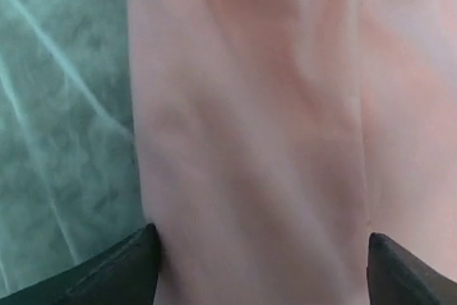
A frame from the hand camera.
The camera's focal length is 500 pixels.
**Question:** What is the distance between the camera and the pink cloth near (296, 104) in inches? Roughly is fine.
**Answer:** 6 inches

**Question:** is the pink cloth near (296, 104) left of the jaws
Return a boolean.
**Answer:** false

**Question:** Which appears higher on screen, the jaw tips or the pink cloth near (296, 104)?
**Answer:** the pink cloth near (296, 104)

